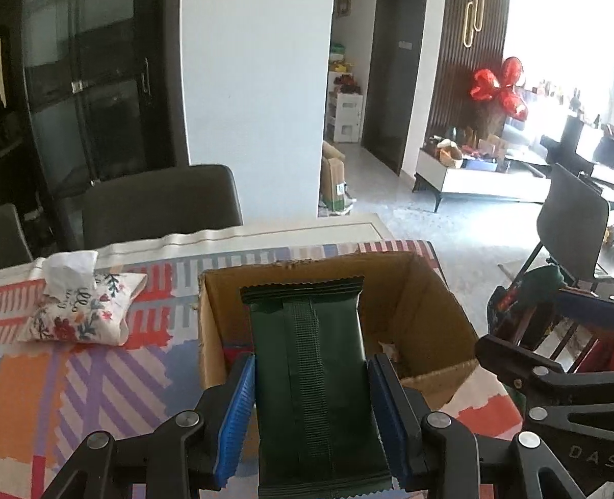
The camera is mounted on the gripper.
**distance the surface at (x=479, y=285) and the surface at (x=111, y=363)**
72.4 in.

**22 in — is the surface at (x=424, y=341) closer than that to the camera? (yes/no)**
Yes.

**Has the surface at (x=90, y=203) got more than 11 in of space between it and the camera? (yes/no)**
Yes.

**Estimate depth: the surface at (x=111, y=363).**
14.1 in.

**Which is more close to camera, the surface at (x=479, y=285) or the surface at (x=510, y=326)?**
The surface at (x=510, y=326).

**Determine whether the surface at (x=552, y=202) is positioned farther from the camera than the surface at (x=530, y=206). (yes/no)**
No.

